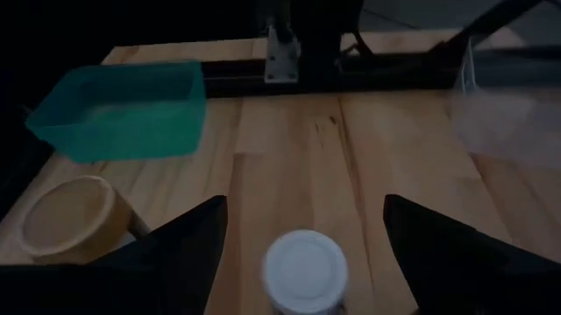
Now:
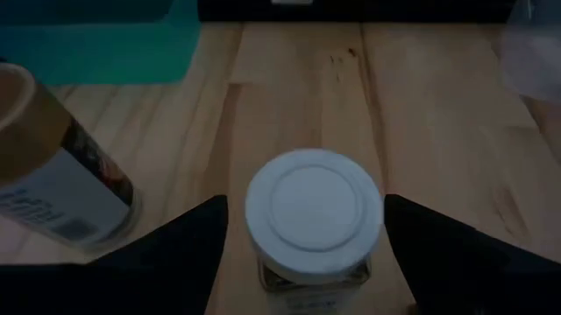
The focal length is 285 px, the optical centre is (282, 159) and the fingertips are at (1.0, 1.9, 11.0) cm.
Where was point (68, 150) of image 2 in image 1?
[130, 232]
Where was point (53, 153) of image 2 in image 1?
[122, 235]
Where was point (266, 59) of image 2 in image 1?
[263, 131]
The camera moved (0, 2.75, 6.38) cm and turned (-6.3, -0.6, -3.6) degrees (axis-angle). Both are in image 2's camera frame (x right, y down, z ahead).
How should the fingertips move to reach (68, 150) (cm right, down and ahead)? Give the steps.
In image 1: (130, 232)
Lens distortion: small
Without the rotation = (130, 232) rotated by (6.3, 0.6, 3.6) degrees = (134, 190)
Disparity in x = 134 - 68 = 66 px
Pixels from centre = 134 - 282 = -148 px
Depth = (focal length × move right - pixels from centre × move ahead) / disparity = (285 × 0 - (-148) × 6.38) / 66 = (0 - (-944.24)) / 66 = 944.24 / 66 = 14.3 cm
Right of the camera ≈ -10.9 cm
Down from the camera ≈ -0.5 cm
From the fingertips = (right, down, depth) - fingertips = (-10.9, -0.5, 14.3) - (1.0, 1.9, 11.0) = (-11.9, -2.4, 3.3) cm
Would closing now pinch that exact spot? no
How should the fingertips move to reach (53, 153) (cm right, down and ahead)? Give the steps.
In image 1: (122, 235)
Lens distortion: small
Without the rotation = (122, 235) rotated by (6.3, 0.6, 3.6) degrees = (126, 192)
Disparity in x = 126 - 53 = 73 px
Pixels from centre = 126 - 282 = -156 px
Depth = (focal length × move right - pixels from centre × move ahead) / disparity = (285 × 0 - (-156) × 6.38) / 73 = (0 - (-995.28)) / 73 = 995.28 / 73 = 13.6 cm
Right of the camera ≈ -11.1 cm
Down from the camera ≈ -0.3 cm
From the fingertips = (right, down, depth) - fingertips = (-11.1, -0.3, 13.6) - (1.0, 1.9, 11.0) = (-12.1, -2.2, 2.6) cm
Would closing now pinch that exact spot? no
